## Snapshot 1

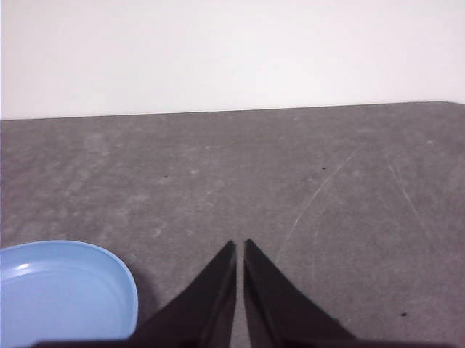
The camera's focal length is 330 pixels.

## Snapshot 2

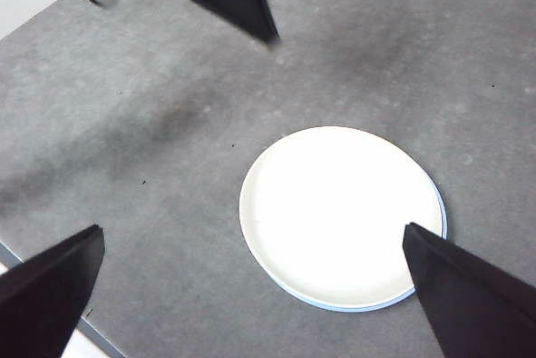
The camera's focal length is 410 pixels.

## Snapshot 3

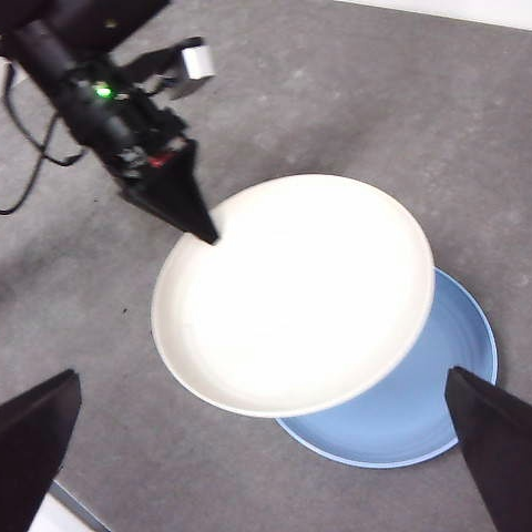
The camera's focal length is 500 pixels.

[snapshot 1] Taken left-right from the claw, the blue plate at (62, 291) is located 0.154 metres to the left.
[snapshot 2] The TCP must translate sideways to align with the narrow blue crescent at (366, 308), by 0.101 metres to the right.
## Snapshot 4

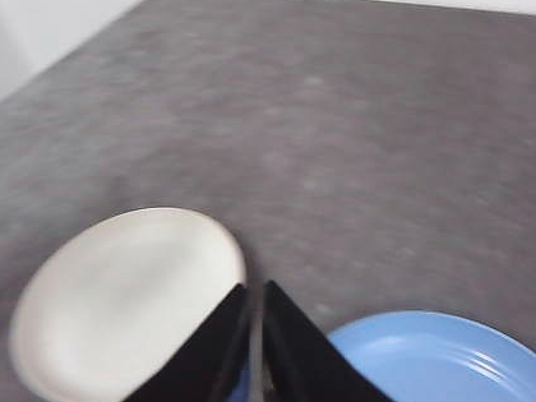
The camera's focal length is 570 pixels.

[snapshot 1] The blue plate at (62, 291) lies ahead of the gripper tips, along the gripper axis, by 0.126 metres.
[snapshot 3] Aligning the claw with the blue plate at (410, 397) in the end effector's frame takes 0.121 metres to the right and 0.179 metres down.
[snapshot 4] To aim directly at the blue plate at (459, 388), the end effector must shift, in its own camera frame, down.
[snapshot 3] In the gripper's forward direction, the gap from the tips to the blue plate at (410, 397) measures 0.240 metres.
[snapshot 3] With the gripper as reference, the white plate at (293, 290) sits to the right.
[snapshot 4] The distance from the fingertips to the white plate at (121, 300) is 0.416 metres.
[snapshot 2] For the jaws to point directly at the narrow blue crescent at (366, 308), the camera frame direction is down.
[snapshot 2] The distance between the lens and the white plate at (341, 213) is 0.447 metres.
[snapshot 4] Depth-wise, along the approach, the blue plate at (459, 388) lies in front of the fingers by 0.206 metres.
